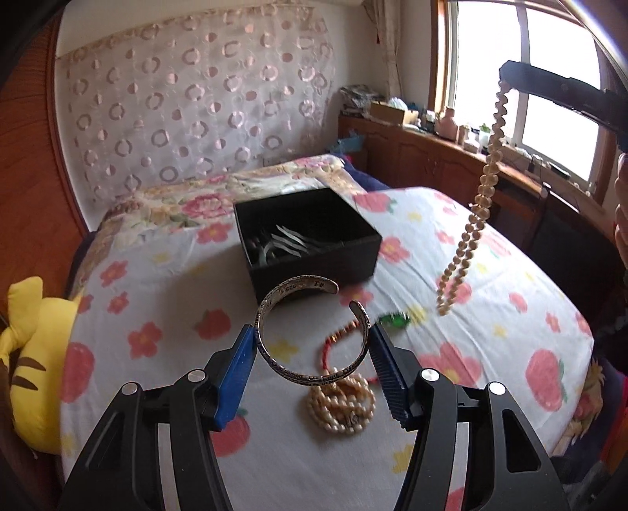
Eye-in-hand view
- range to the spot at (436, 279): 260 millimeters
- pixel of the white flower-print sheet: (157, 315)
